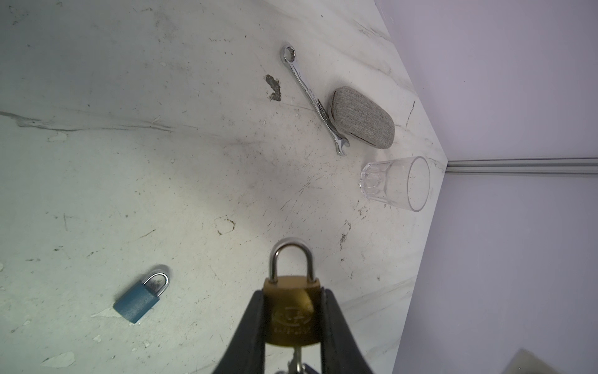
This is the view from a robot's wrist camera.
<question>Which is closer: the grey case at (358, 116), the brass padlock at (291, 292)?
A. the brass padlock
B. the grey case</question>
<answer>A</answer>
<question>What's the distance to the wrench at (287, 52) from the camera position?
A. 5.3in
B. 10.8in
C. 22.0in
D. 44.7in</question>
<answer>B</answer>
